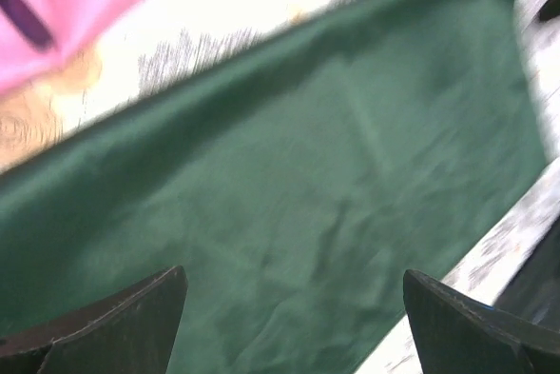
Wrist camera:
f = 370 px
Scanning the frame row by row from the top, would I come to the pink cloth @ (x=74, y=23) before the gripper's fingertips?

yes

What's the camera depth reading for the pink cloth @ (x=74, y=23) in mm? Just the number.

175

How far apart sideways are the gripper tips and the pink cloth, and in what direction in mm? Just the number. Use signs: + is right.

-105

